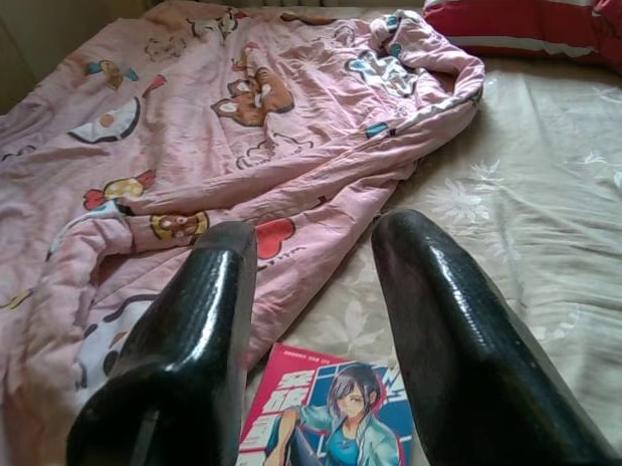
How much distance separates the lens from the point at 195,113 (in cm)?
68.2

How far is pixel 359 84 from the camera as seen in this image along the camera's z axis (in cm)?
71.6

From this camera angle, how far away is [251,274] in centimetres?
8.5

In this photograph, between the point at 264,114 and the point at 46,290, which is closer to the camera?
the point at 46,290

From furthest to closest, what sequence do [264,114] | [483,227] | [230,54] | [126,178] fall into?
1. [230,54]
2. [264,114]
3. [126,178]
4. [483,227]

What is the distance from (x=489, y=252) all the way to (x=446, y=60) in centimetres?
41.9

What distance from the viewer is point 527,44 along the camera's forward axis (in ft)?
2.479

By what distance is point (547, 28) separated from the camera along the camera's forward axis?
725 millimetres

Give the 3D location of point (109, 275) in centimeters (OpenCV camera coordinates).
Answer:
(-21.9, 4.7, 42.9)

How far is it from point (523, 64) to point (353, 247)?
0.585m

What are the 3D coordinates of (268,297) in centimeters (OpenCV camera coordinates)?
(-4.0, 6.2, 37.9)

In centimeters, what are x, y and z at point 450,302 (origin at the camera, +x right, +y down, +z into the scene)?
(2.2, 1.1, 6.3)

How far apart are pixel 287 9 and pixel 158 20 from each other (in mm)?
335

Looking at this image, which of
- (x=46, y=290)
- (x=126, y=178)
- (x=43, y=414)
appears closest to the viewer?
(x=43, y=414)

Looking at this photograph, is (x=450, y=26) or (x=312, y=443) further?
(x=450, y=26)

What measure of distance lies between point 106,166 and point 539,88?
28.81 inches

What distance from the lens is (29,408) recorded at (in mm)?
287

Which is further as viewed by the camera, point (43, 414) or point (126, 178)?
point (126, 178)

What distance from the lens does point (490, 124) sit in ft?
2.079

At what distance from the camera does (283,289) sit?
1.269 feet

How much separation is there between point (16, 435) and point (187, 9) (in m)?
1.026

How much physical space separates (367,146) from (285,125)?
0.178 m

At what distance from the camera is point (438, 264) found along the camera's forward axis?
70mm
